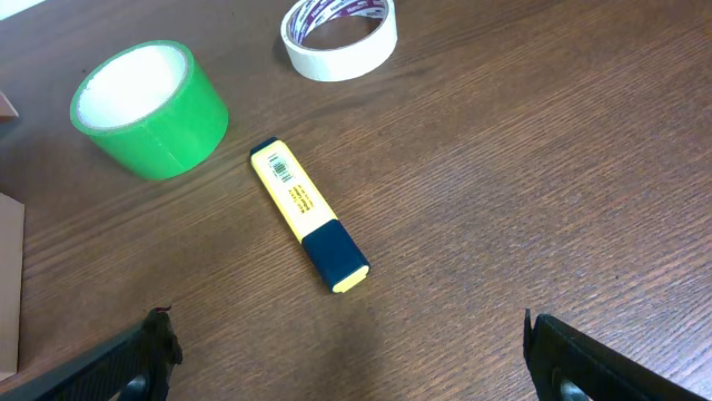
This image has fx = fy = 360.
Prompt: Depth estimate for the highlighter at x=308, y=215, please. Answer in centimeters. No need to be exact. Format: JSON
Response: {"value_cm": 20}

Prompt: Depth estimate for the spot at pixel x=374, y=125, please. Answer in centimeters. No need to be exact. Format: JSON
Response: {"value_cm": 25}

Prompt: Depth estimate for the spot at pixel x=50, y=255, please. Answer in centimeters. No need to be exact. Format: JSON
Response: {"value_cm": 25}

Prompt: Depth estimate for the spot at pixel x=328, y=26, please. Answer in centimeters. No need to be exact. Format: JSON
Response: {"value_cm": 32}

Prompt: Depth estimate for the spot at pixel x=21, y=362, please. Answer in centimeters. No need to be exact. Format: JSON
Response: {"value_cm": 21}

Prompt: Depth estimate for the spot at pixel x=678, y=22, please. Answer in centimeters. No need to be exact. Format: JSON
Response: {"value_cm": 25}

